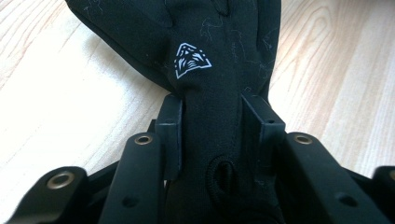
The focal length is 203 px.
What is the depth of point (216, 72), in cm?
8.9
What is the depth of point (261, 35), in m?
0.10
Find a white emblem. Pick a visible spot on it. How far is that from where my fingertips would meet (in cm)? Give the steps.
Where the fingertips would meet: at (215, 115), depth ≈ 11.2 cm
White emblem: at (193, 61), depth ≈ 9.0 cm
Ahead = object depth - fingertip depth = 9.0 - 11.2 = -2.2 cm
Right of the fingertips ≈ -1.2 cm
Down from the fingertips ≈ -2.5 cm
Straight-line distance = √(ahead² + right² + down²) = √((-2.2)² + (-1.2)² + (-2.5)²) = 3.5 cm
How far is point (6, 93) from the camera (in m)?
0.10
